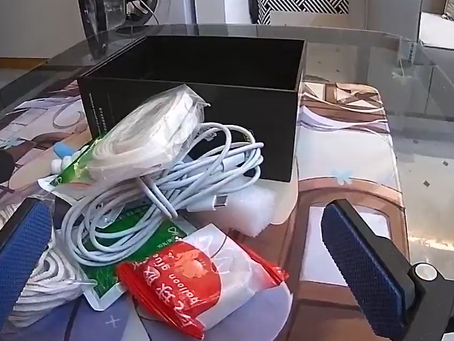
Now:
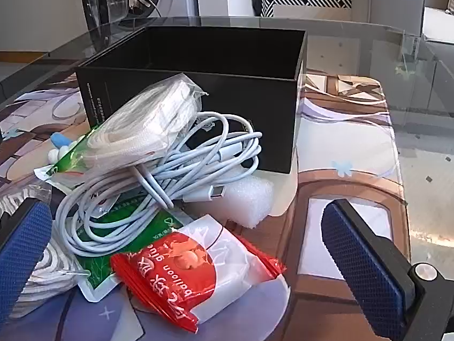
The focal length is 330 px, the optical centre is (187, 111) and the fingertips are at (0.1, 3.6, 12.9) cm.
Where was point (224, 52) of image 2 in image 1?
[224, 62]
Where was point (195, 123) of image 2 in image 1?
[198, 134]
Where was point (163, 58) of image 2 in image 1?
[164, 67]
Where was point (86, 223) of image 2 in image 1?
[91, 233]
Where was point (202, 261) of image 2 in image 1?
[207, 269]
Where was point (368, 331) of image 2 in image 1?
[370, 334]
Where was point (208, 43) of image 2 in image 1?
[208, 53]
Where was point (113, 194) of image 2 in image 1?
[118, 205]
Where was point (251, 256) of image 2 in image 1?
[254, 263]
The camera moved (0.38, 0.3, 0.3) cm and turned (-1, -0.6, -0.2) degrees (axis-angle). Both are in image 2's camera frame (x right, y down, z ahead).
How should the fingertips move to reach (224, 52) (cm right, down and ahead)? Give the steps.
Match in image 1: (224, 62)
Lens distortion: small
With the camera's turn undone = (224, 62) rotated by (1, 0.6, 0.2) degrees = (228, 56)
Shift in x = 228 − 224 = 4 px, too small to triangulate
Depth ≈ 32.5 cm
Right of the camera ≈ 3.8 cm
Down from the camera ≈ -5.9 cm
From the fingertips = (right, down, depth) − fingertips = (3.8, -5.9, 32.5) − (0.1, 3.6, 12.9) = (3.7, -9.5, 19.6) cm
Would the fingertips close on that exact spot? no
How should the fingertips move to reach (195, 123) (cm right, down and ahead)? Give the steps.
Match in image 1: (198, 134)
Lens distortion: small
With the camera's turn undone = (198, 134) rotated by (1, 0.6, 0.2) degrees = (201, 128)
Shift in x = 201 − 195 = 6 px, too small to triangulate
Depth ≈ 20.5 cm
Right of the camera = (x − centre x) × depth / focal length = (195 − 187) × 20.5 / 330 = 0.5 cm
Down from the camera = (y − centre y) × depth / focal length = (123 − 111) × 20.5 / 330 = 0.7 cm
From the fingertips = (right, down, depth) − fingertips = (0.5, 0.7, 20.5) − (0.1, 3.6, 12.9) = (0.4, -2.9, 7.6) cm
Would the fingertips close on that exact spot? no
